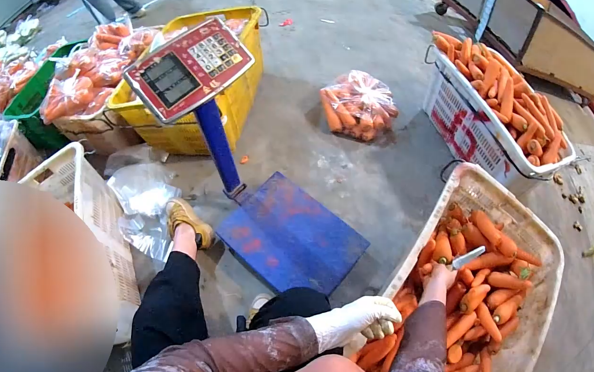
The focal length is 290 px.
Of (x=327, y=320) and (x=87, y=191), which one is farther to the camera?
(x=87, y=191)

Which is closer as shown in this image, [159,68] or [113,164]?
[159,68]

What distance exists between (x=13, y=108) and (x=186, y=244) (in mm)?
1468

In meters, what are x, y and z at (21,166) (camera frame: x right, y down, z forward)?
(-1.301, -0.141, 0.935)

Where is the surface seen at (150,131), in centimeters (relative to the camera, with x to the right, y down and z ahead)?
(-52.7, -20.9, 96.5)

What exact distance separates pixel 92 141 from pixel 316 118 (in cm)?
101.4

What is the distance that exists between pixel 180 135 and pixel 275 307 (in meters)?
0.737

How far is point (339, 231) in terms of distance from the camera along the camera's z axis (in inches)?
34.70

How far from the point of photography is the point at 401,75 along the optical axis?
1416mm

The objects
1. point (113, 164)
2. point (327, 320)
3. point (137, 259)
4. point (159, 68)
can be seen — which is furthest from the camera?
point (113, 164)

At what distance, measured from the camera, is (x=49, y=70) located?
1.212 meters

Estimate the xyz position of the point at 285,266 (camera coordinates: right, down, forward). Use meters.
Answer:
(-0.032, 0.234, 0.837)

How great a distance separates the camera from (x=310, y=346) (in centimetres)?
38.1

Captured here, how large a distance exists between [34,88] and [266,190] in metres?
1.591

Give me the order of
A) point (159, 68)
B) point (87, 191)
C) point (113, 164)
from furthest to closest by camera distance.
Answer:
point (113, 164) → point (87, 191) → point (159, 68)

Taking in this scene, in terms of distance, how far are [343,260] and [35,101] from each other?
1.921 m

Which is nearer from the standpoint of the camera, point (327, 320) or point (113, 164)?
point (327, 320)

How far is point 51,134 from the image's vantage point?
44.00 inches

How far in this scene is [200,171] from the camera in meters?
1.151

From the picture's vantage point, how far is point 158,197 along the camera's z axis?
0.986m

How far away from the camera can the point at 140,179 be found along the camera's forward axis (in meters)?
1.000

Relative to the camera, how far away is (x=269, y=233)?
86.5 cm

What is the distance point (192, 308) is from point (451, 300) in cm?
67.8
